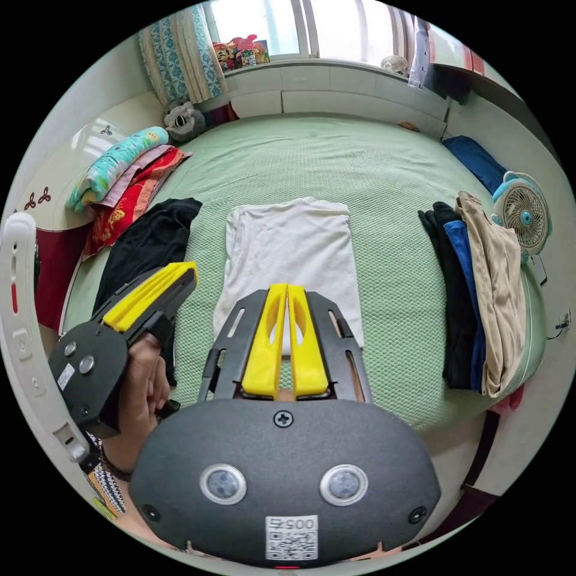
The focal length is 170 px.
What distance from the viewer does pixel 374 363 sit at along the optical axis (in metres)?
0.254

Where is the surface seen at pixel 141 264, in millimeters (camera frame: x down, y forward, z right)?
(-69, 312, -364)

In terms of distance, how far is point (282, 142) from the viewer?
59.7 cm

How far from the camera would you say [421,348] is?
0.247 meters

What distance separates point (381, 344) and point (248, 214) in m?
0.405

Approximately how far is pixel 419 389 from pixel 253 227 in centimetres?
48.1

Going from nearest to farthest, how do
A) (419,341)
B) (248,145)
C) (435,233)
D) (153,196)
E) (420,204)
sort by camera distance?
(419,341)
(435,233)
(420,204)
(153,196)
(248,145)

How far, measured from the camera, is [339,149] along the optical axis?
539 millimetres

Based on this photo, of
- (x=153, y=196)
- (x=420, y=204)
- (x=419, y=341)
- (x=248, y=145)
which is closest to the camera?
(x=419, y=341)

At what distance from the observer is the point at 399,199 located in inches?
15.13

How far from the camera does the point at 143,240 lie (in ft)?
1.084

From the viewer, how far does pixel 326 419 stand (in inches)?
1.75

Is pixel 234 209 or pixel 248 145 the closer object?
pixel 234 209

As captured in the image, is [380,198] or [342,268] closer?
[342,268]

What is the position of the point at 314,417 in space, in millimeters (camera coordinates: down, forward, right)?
(40, 45, 8)

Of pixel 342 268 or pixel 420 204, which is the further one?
pixel 420 204

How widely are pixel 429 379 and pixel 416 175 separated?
2.253ft

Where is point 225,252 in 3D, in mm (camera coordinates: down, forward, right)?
(-95, 365, -148)

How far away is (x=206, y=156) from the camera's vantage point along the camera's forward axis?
2.089ft

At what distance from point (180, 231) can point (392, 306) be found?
48.6cm

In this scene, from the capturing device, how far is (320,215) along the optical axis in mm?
355

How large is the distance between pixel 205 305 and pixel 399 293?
39.8 centimetres
